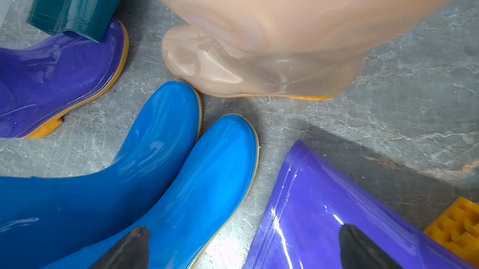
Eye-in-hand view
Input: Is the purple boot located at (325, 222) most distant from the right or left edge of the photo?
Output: Left
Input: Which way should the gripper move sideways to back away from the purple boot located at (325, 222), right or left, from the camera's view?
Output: Left
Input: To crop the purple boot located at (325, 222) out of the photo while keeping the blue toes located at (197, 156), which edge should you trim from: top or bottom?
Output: Bottom
